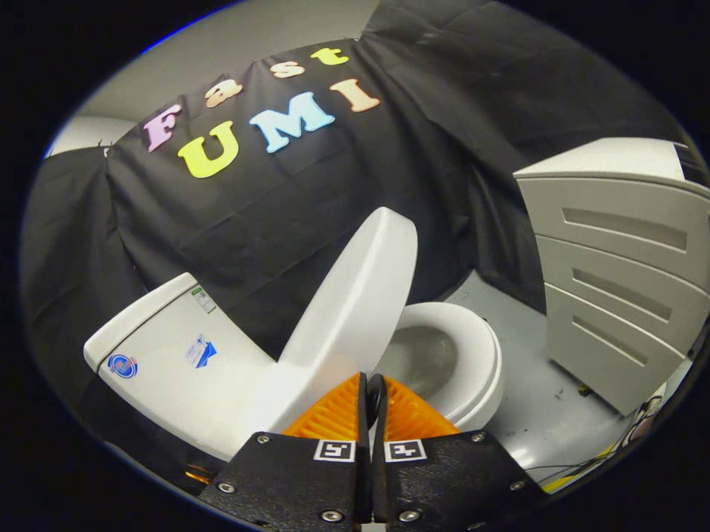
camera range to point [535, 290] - 774 mm
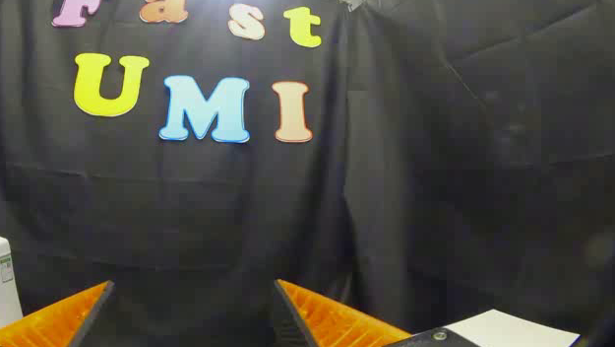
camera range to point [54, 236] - 871 mm
